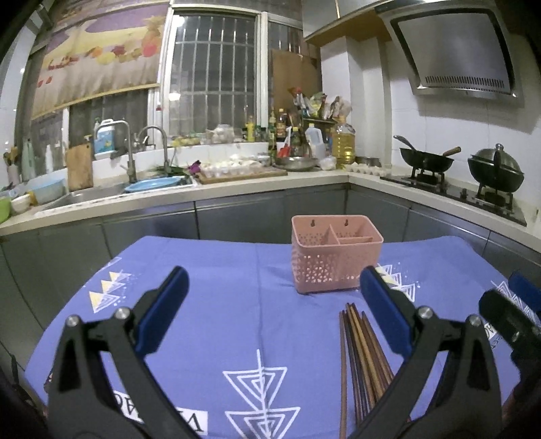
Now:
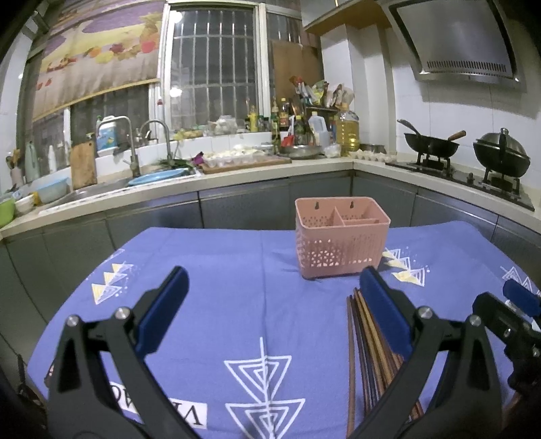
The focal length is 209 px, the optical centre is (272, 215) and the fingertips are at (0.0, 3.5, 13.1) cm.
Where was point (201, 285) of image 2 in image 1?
[198, 295]
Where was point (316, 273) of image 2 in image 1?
[310, 288]
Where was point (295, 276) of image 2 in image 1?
[290, 290]
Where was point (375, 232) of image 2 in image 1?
[368, 251]
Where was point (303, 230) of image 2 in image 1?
[299, 248]
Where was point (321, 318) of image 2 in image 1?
[315, 332]
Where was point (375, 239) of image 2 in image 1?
[368, 257]
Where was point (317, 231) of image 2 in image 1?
[313, 249]
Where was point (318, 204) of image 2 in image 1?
[314, 221]
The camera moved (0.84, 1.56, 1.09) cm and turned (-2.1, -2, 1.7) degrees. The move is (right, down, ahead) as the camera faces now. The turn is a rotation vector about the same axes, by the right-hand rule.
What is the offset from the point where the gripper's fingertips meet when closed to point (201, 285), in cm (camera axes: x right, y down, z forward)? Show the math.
In image 1: (198, 295)
Lens distortion: too large to triangulate
Depth by eye ≈ 33.9 cm
Right of the camera ≈ -12.6 cm
Down from the camera ≈ 12.6 cm
From the fingertips = (right, down, depth) − fingertips = (-12.6, 12.6, 33.9) − (0.0, 3.5, 13.1) = (-12.6, 9.1, 20.8) cm
Is that point where the fingertips would close? no
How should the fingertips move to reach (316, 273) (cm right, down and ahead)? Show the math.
In image 1: (310, 288)
Lens distortion: small
Corrected for the turn = (310, 288) rotated by (2.1, 2, -1.7) degrees = (319, 279)
Shift in y = 279 − 273 = 6 px, too small to triangulate
Depth by eye ≈ 34.5 cm
Right of the camera ≈ 7.5 cm
Down from the camera ≈ 10.1 cm
From the fingertips = (right, down, depth) − fingertips = (7.5, 10.1, 34.5) − (0.0, 3.5, 13.1) = (7.5, 6.6, 21.4) cm
Is that point where the fingertips would close? no
